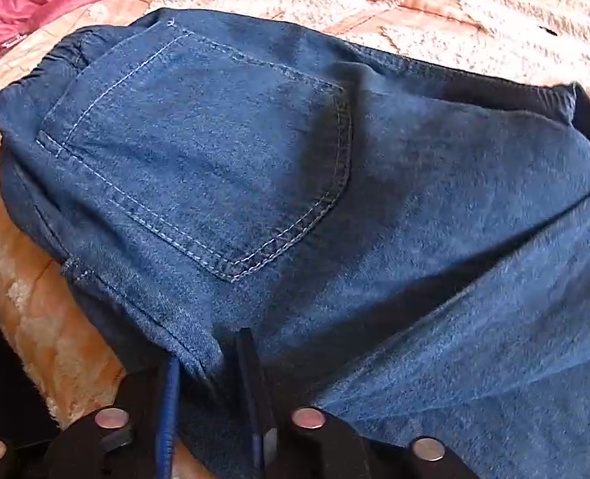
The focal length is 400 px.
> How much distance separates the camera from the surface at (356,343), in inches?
About 4.6 inches.
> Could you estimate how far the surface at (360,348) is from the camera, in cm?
Close to 11.7 centimetres.
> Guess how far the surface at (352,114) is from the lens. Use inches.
It's roughly 6.1 inches from the lens.
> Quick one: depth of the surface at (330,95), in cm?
16.5 centimetres from the camera.
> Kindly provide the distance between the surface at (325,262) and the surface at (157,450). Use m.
They're about 0.080 metres apart.
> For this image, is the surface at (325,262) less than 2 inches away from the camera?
nope
